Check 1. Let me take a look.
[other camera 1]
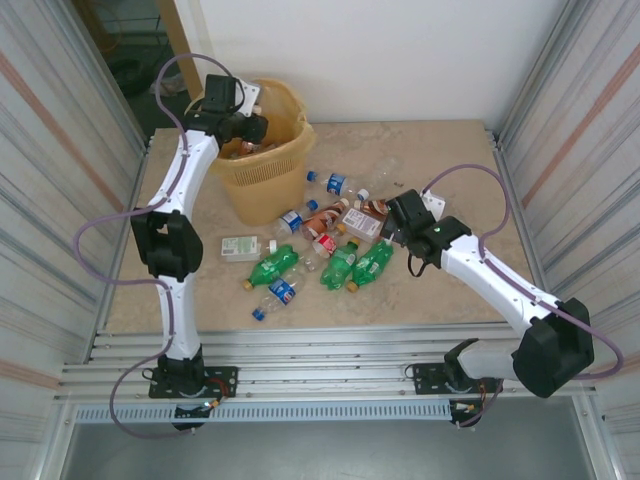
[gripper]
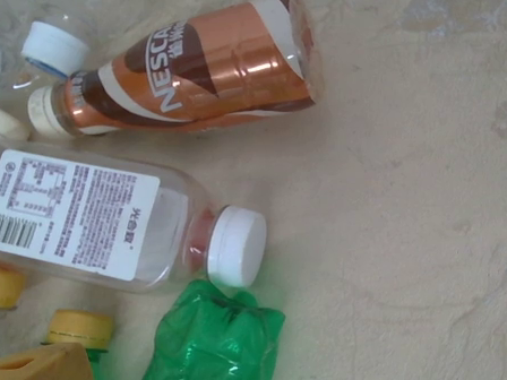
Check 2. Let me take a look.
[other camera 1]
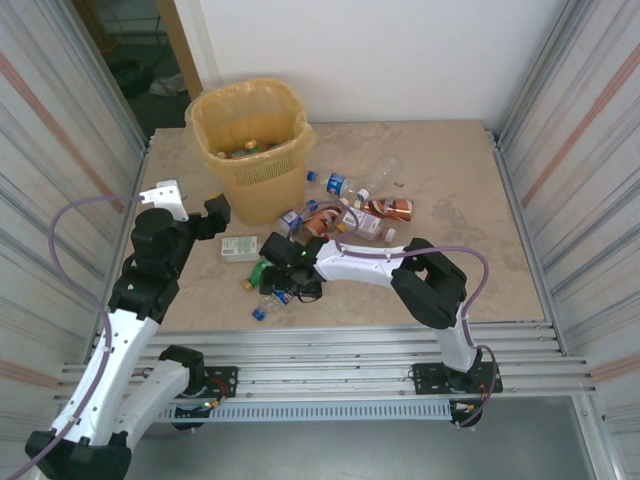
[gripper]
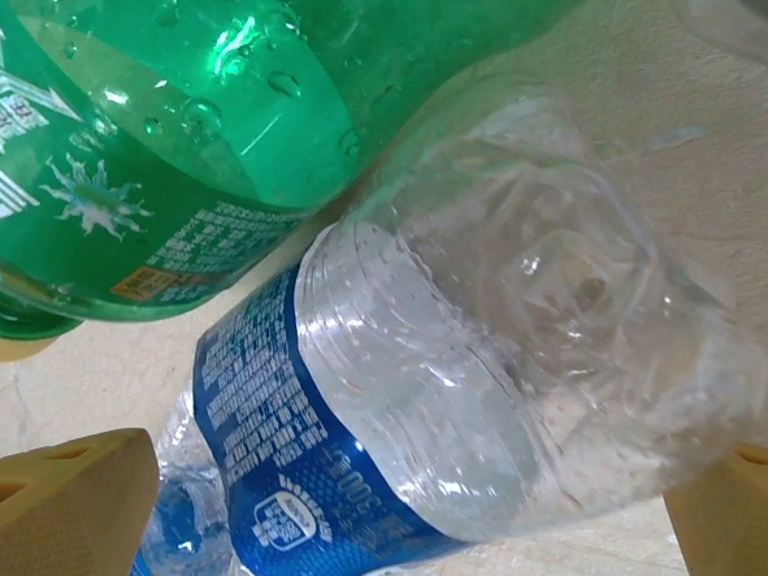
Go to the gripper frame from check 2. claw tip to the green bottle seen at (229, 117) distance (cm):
6.5
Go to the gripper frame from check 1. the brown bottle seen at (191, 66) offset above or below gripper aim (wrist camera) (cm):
up: 3.7
